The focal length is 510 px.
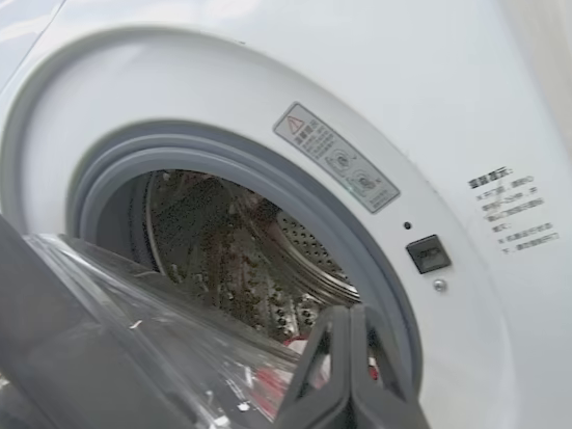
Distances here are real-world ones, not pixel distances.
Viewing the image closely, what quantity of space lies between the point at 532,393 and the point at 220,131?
258mm

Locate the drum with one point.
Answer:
[235,243]

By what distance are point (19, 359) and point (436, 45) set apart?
0.208 meters

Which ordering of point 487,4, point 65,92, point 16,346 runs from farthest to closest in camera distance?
point 65,92 > point 487,4 > point 16,346

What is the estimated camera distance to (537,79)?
0.741 feet

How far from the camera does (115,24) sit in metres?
0.330

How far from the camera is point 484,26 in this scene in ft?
0.737

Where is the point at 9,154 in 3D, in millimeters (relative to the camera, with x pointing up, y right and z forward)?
(49, -231, 456)

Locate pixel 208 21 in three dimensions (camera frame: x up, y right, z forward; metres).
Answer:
(0.102, -0.041, 0.292)

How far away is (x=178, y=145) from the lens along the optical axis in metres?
0.369

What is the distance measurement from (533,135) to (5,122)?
0.386 metres

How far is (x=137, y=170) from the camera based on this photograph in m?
0.402

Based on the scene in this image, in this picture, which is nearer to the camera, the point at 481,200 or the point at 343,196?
the point at 481,200

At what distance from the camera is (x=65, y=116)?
0.412 metres

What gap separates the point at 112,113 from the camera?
15.22 inches

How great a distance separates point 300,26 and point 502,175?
4.89 inches

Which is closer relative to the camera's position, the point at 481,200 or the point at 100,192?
the point at 481,200

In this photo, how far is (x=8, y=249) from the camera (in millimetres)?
183
